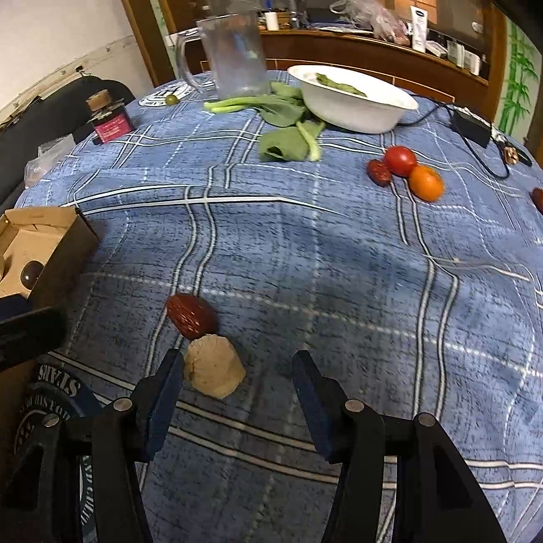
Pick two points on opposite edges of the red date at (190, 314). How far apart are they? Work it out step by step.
Actual span ≈ 2.5 cm
Endpoints: (171, 320), (214, 308)
Span in pixels = √((214 − 171)² + (320 − 308)²) = 45 px
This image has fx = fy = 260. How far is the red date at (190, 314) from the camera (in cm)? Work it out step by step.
Depth = focal length × actual span ÷ span in pixels = 260 × 2.5 ÷ 45 = 14.4 cm
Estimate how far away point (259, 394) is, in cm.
12.1
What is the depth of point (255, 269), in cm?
15.7
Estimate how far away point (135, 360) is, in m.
0.141
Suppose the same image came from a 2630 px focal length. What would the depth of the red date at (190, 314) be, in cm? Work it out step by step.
Depth = focal length × actual span ÷ span in pixels = 2630 × 2.5 ÷ 45 = 146.1 cm
